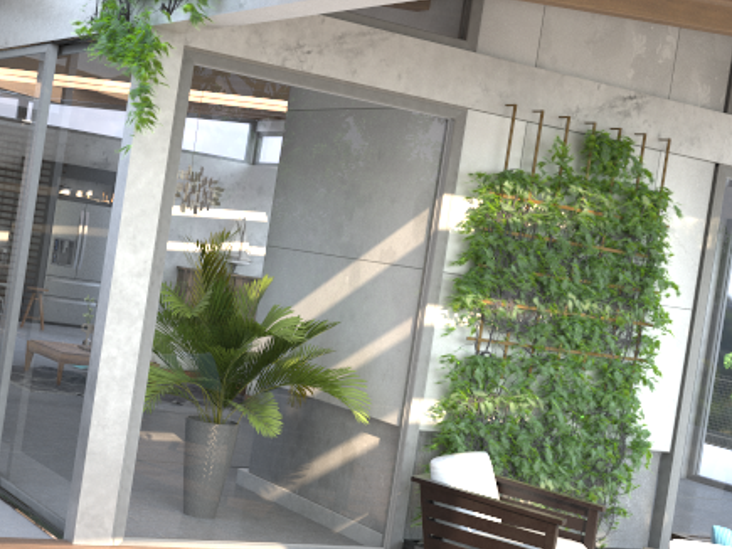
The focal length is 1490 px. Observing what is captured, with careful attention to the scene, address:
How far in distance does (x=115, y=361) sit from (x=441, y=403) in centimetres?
199

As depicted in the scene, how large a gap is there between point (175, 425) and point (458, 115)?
2.43m

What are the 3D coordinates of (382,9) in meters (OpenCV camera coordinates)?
(0.09, -1.49, 8.44)

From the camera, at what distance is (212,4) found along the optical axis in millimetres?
7002

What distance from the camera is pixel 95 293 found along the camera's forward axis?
8.15 metres

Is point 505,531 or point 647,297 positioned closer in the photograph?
point 505,531

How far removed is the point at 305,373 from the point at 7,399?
6.83ft

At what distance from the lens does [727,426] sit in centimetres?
1004

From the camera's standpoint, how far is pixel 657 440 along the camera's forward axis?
9704 mm

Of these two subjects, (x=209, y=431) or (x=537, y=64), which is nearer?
(x=209, y=431)

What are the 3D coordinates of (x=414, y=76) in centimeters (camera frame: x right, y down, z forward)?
(28, -112, 851)

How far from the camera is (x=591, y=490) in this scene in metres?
9.12

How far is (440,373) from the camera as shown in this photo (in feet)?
28.9

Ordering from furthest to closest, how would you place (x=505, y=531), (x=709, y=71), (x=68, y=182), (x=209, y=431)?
1. (x=709, y=71)
2. (x=68, y=182)
3. (x=209, y=431)
4. (x=505, y=531)

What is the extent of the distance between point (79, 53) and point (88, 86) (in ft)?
1.03

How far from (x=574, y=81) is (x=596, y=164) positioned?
517 millimetres

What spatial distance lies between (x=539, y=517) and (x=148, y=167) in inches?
105

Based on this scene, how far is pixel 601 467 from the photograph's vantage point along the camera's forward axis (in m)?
9.14

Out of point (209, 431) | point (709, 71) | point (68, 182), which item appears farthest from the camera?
point (709, 71)

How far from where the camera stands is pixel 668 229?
9.26m

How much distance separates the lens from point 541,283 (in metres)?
8.95

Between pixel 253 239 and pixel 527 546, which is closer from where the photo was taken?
pixel 527 546

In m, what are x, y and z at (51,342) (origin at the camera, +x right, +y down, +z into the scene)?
(-1.83, 0.40, 8.67)
